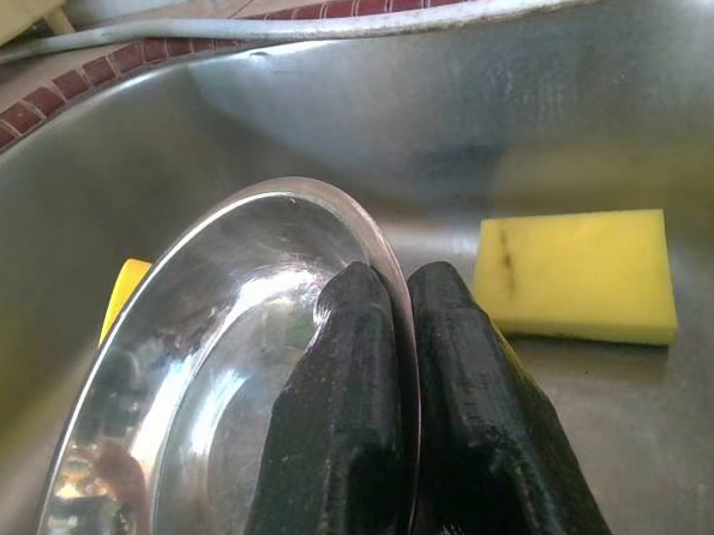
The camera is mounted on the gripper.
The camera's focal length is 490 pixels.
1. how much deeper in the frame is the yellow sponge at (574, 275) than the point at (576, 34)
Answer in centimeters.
4.9 cm
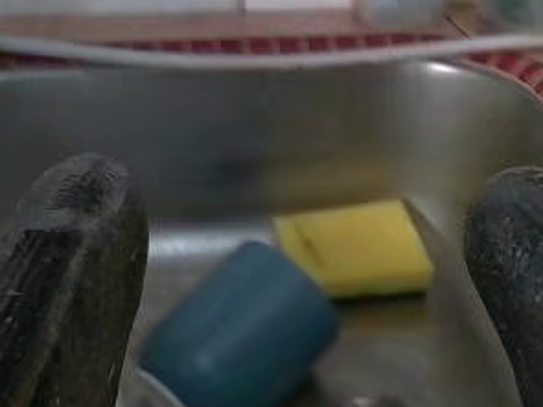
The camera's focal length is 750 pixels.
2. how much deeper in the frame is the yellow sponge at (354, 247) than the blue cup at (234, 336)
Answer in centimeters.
11.4 cm
